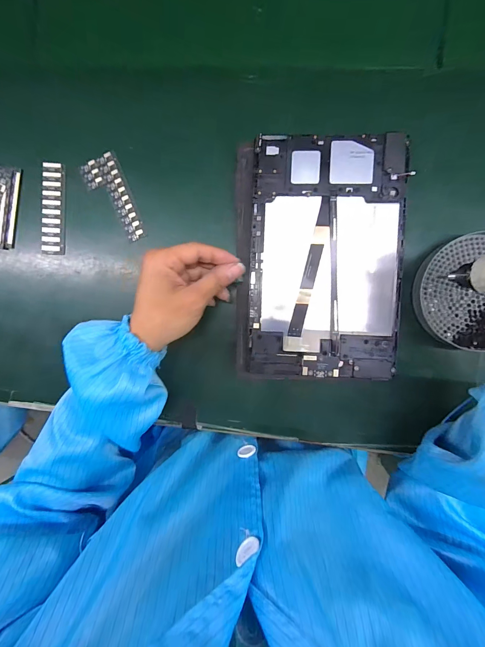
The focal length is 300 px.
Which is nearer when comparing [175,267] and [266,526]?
[266,526]

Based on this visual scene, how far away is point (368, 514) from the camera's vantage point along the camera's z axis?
251 millimetres

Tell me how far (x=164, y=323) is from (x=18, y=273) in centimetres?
21.8

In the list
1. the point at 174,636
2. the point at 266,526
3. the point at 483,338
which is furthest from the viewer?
the point at 483,338

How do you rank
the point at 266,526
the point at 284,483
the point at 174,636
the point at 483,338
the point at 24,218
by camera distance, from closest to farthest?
1. the point at 174,636
2. the point at 266,526
3. the point at 284,483
4. the point at 483,338
5. the point at 24,218

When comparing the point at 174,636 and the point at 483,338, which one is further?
the point at 483,338

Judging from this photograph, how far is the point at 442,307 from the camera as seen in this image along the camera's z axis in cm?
30.3

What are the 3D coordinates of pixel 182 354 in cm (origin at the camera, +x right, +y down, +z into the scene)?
(-6.6, 3.5, 32.8)

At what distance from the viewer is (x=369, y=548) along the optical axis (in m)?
0.231

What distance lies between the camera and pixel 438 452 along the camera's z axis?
245 mm

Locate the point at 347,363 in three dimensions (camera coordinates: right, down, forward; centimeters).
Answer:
(10.8, 4.1, 30.6)

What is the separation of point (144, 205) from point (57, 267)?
12.2 cm

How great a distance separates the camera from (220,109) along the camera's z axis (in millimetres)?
318

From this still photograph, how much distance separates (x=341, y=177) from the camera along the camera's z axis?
297 millimetres

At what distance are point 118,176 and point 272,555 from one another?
0.377 m

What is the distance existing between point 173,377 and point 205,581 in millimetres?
184

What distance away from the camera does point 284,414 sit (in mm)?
334

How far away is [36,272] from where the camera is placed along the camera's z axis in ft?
1.119

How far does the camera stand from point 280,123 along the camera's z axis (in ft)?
1.007

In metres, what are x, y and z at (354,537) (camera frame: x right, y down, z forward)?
(0.090, 0.172, 0.238)

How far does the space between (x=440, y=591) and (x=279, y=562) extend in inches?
4.39

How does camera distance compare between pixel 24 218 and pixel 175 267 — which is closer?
pixel 175 267

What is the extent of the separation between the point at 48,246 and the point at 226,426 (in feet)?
0.936
